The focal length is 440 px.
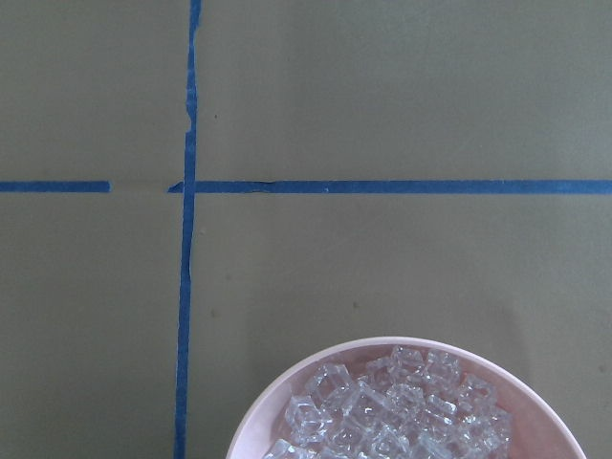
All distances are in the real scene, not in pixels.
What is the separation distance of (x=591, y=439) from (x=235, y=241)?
298mm

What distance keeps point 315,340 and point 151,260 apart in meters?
0.15

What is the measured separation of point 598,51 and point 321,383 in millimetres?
306

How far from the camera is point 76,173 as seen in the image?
386mm

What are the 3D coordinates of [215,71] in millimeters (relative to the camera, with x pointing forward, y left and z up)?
(365, 76, 130)

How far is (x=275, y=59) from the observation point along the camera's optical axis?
0.36 metres

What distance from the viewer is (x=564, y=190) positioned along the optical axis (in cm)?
31.7

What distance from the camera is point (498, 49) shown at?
1.071 ft

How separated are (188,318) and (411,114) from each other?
24.2 cm

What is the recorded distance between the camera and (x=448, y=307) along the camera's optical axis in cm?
33.0

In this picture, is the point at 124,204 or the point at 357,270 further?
the point at 124,204

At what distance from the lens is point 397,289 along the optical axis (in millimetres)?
336

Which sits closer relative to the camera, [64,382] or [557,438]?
[557,438]

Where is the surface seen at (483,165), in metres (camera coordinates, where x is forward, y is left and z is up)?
(0.327, -0.130, 0.046)

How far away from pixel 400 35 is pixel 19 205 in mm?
358

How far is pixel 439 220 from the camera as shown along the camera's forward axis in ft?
1.09

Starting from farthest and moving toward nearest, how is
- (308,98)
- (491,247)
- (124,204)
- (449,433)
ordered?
(124,204) > (308,98) > (491,247) > (449,433)

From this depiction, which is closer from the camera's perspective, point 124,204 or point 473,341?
point 473,341

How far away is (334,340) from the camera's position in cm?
34.4

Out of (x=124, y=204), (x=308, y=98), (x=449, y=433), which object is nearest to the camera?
(x=449, y=433)

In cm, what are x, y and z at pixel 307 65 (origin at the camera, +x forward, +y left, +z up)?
(35.1, 0.0, 12.9)

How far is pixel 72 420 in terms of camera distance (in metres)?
0.38

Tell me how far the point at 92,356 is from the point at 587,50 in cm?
45.9
